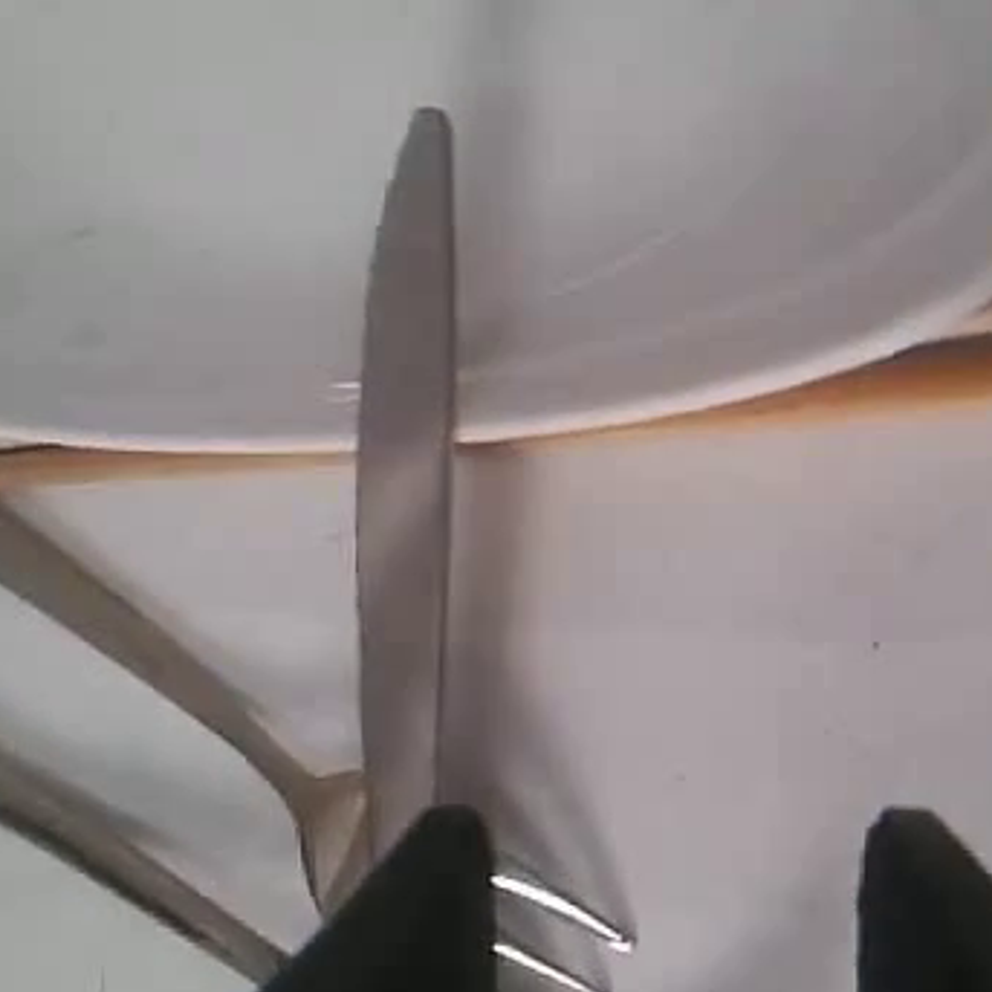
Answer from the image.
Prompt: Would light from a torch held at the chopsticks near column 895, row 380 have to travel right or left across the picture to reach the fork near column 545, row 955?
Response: Left.

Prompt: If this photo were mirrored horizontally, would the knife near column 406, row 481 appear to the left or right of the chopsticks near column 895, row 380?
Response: Right.

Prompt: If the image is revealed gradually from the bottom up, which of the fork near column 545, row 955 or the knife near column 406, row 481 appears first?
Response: The fork.

